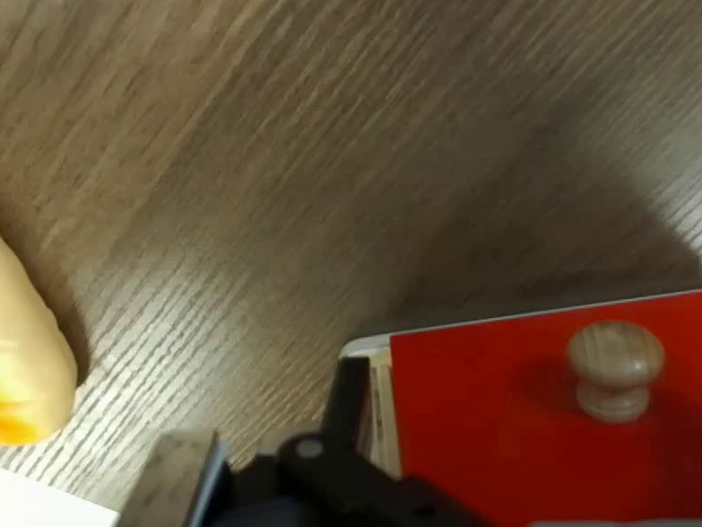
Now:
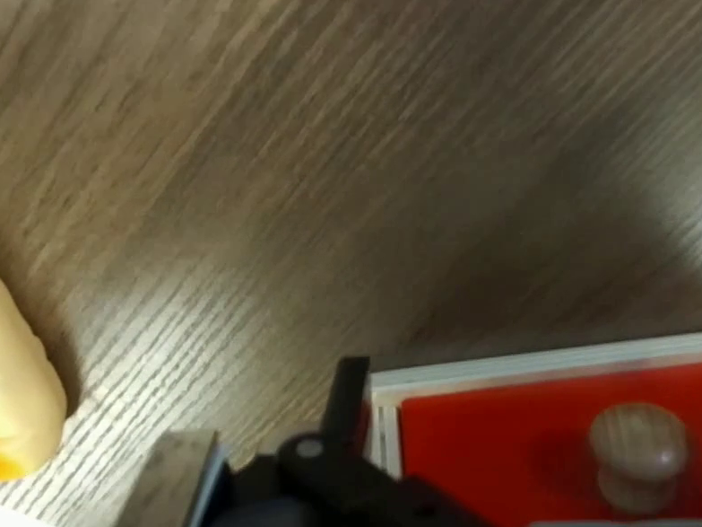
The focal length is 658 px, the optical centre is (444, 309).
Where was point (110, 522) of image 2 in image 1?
[118, 489]
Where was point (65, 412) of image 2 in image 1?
[75, 381]
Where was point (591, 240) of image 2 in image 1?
[566, 208]
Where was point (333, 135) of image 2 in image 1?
[325, 113]
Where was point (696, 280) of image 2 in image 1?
[663, 244]
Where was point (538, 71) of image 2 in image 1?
[514, 51]
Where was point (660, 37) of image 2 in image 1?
[624, 18]
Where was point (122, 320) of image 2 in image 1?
[129, 292]
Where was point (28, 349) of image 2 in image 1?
[41, 319]
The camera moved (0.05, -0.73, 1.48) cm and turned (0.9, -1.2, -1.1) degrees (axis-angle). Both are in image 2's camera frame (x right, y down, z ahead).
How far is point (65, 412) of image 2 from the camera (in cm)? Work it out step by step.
Match in image 1: (75, 381)
Lens distortion: small
Corrected for the turn = (75, 381) rotated by (-0.9, 1.2, 1.1) degrees = (91, 384)
Disparity in y = 384 - 412 = -28 px
Pixels from centre = 384 - 309 = 75 px
Depth = (focal length * move down - pixels from centre * move ahead) / disparity = (658 * (-0.73) - 75 * 1.48) / (-28) = (-480.34 - 111) / (-28) = -591.34 / (-28) = 21.1 cm
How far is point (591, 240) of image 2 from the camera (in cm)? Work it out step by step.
Match in image 1: (566, 208)
Lens distortion: small
Corrected for the turn = (566, 208) rotated by (-0.9, 1.2, 1.1) degrees = (582, 221)
Disparity in y = 221 - 240 = -19 px
Pixels from centre = 221 - 309 = -88 px
Depth = (focal length * move down - pixels from centre * move ahead) / disparity = (658 * (-0.73) - (-88) * 1.48) / (-19) = (-480.34 - (-130.24)) / (-19) = -350.1 / (-19) = 18.4 cm
